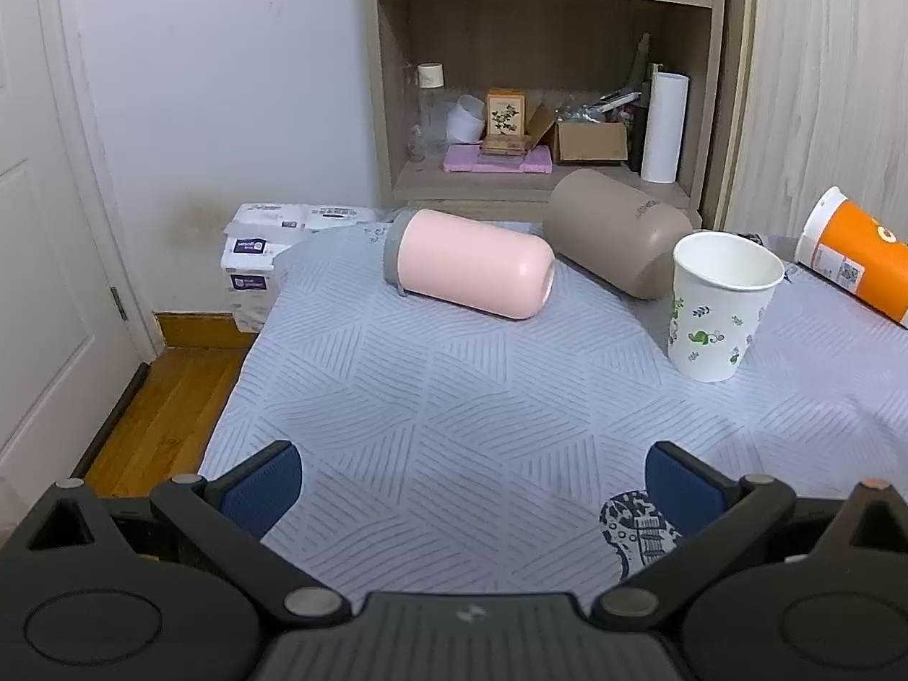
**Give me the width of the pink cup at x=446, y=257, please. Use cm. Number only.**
6.0

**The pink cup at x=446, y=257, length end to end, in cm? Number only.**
12.2

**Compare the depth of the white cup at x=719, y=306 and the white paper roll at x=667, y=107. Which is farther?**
white paper roll

